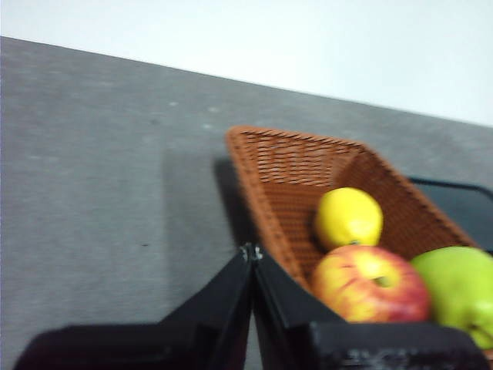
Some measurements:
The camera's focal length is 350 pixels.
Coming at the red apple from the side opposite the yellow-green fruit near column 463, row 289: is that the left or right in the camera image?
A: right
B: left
B: left
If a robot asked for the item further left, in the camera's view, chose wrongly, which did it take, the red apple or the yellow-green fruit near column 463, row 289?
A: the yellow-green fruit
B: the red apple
A: the yellow-green fruit
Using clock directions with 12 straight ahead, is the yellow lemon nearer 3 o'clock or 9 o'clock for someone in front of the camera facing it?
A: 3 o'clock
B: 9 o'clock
B: 9 o'clock
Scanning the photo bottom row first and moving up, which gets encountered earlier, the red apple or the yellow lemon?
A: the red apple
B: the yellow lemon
A: the red apple
